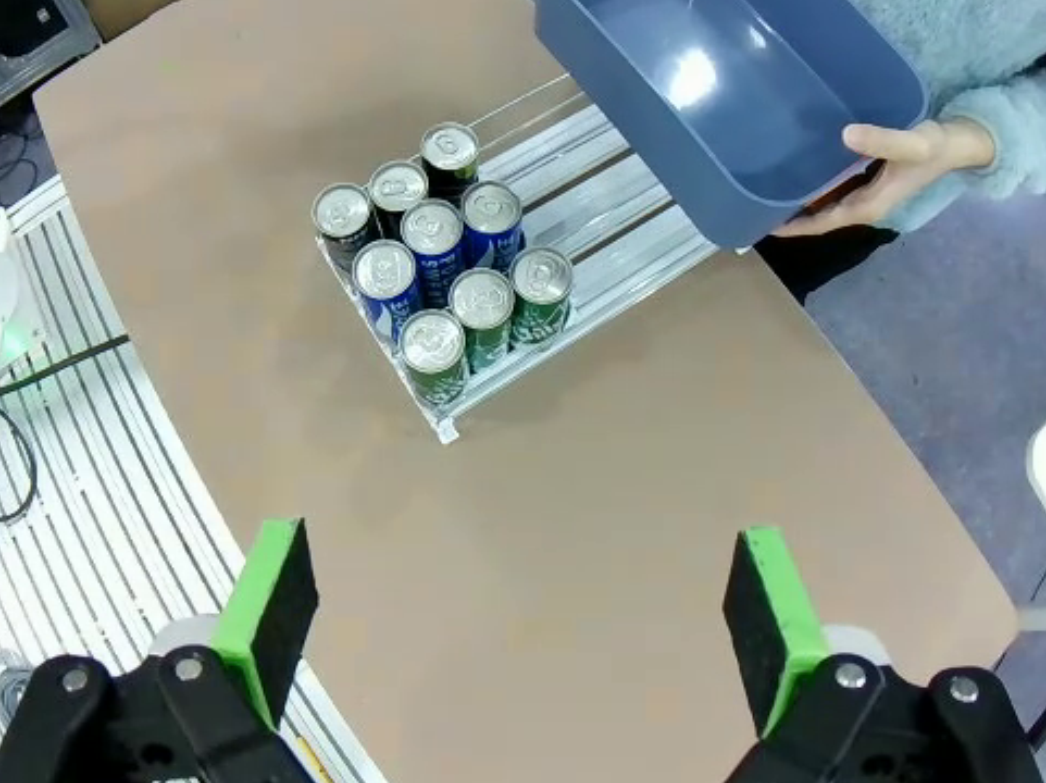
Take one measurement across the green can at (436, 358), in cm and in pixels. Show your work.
Actual size ≈ 4.8 cm
Opposite edges: (403, 361), (464, 356)
Size in pixels = √((464 − 403)² + (361 − 356)²) = 61 px
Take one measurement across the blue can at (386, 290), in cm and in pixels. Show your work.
Actual size ≈ 4.6 cm
Opposite edges: (363, 300), (416, 279)
Size in pixels = √((416 − 363)² + (300 − 279)²) = 57 px
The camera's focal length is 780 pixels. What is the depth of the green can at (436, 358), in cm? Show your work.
Distance = focal length × actual size ÷ size in pixels = 780 × 4.8 ÷ 61 = 61.4 cm
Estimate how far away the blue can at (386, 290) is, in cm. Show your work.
Distance = focal length × actual size ÷ size in pixels = 780 × 4.6 ÷ 57 = 62.9 cm
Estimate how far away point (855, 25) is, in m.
0.52
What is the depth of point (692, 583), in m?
0.68
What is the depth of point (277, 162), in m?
0.82
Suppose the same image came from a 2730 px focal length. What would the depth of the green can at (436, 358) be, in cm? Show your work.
Distance = focal length × actual size ÷ size in pixels = 2730 × 4.8 ÷ 61 = 214.8 cm
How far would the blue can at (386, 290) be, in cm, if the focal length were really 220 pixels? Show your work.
Distance = focal length × actual size ÷ size in pixels = 220 × 4.6 ÷ 57 = 17.8 cm
